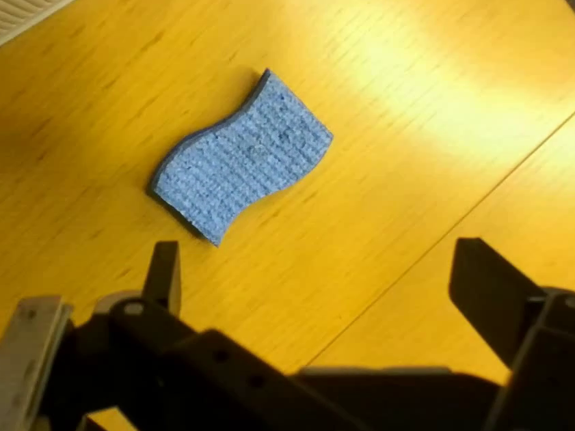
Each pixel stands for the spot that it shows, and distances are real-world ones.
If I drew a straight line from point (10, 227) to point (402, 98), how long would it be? approximately 29.0 cm
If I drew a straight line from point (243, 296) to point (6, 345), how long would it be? approximately 28.3 cm
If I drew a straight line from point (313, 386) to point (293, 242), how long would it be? approximately 27.4 cm
